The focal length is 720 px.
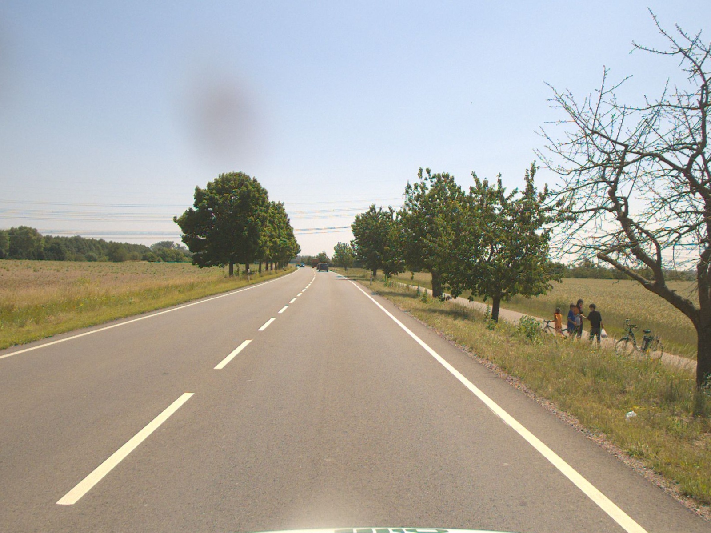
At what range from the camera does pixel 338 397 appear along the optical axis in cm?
835

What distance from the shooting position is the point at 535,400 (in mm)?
8298

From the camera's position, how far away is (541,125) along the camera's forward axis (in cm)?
1213

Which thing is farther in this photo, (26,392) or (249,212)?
(249,212)

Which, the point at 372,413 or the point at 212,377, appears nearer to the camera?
the point at 372,413

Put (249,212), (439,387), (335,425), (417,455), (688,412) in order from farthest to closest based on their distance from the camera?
(249,212) > (439,387) > (688,412) > (335,425) > (417,455)

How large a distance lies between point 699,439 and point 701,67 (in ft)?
20.4

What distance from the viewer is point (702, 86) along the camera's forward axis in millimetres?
10544

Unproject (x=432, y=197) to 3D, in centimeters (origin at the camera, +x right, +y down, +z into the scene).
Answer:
(422, -357, 3922)

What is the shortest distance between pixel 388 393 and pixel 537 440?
2502 millimetres

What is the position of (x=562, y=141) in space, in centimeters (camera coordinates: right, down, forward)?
(349, -201, 1208)

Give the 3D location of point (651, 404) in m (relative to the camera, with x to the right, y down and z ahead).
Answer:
(3.39, 1.51, 8.24)

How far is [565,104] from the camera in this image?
1209cm

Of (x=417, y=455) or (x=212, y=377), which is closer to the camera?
(x=417, y=455)

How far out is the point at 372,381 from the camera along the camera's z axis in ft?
31.1

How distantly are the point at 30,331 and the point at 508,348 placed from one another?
33.6ft

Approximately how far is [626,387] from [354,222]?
6701 centimetres

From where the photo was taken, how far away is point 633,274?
12.1 meters

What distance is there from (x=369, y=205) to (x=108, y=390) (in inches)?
2702

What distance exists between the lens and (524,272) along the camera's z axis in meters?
25.3

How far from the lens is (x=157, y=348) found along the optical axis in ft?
42.0

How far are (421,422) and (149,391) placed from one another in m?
3.49

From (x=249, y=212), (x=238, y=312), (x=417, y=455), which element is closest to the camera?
(x=417, y=455)
